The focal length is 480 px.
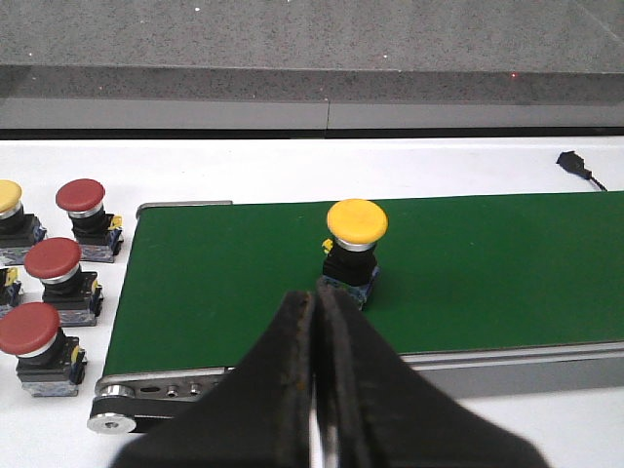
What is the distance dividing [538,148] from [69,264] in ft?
1.770

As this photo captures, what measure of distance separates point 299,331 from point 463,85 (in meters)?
0.521

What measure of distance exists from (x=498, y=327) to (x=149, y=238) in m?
0.269

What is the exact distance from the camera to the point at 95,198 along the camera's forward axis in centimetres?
40.0

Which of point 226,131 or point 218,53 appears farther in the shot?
point 226,131

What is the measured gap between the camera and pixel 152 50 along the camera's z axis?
536mm

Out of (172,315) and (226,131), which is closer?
(172,315)

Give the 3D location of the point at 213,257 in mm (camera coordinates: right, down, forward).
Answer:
(-77, 35, 368)

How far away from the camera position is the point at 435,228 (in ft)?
1.319

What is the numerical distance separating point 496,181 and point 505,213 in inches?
5.81

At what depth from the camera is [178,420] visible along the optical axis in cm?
6.3

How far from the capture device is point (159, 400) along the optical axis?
11.60 inches

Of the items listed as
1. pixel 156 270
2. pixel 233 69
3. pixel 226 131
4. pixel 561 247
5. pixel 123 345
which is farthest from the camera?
pixel 226 131

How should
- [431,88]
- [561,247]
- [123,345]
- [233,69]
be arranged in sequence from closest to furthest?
[123,345], [561,247], [233,69], [431,88]

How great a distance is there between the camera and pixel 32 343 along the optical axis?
0.305m

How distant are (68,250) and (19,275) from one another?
0.362ft

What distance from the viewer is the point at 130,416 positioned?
284mm

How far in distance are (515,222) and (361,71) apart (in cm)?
23.7

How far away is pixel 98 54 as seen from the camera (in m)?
0.523

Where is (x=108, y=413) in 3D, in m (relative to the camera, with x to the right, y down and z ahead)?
(-0.118, 0.117, 0.280)

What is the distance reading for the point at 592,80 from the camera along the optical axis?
560 millimetres

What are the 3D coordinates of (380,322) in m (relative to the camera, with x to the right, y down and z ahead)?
(0.047, 0.077, 0.334)

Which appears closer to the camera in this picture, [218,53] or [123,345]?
[123,345]
